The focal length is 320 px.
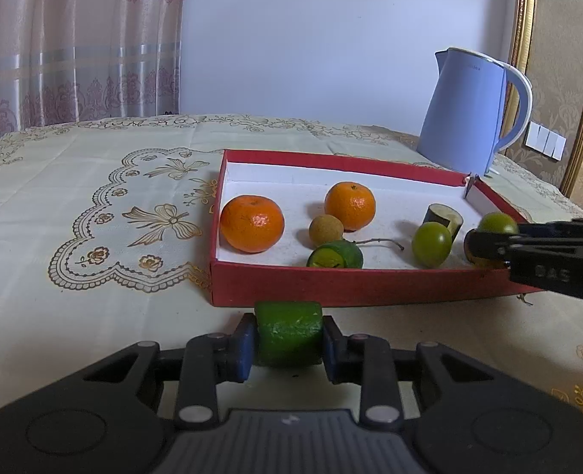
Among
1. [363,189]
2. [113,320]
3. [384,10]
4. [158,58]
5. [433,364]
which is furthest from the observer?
[158,58]

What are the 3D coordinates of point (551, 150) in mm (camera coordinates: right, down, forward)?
(917, -311, 815)

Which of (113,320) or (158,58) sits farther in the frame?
(158,58)

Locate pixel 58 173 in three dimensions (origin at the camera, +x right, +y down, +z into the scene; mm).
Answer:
(-285, -79, 309)

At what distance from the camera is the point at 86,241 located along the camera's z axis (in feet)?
0.70

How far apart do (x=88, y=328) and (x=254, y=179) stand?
226 mm

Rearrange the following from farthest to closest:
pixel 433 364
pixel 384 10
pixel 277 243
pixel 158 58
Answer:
pixel 158 58 > pixel 384 10 > pixel 277 243 > pixel 433 364

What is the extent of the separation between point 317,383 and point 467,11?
1226 millimetres

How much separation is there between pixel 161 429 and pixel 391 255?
0.744 feet

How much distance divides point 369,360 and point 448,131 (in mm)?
542

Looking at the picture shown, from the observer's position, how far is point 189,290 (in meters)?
0.19

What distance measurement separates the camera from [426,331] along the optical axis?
0.598 ft

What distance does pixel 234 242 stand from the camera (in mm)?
216

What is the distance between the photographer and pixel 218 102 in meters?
1.19

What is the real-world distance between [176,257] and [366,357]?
162mm

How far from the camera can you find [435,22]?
2.766ft

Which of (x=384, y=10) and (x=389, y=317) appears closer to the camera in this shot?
(x=389, y=317)

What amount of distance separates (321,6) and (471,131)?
2.609ft

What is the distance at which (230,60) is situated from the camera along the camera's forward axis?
3.571 ft

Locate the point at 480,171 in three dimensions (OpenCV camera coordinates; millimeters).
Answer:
(360, -127, 524)

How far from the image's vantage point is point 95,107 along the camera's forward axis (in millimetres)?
797

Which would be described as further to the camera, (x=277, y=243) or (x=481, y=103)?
(x=481, y=103)

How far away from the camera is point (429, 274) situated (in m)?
0.18
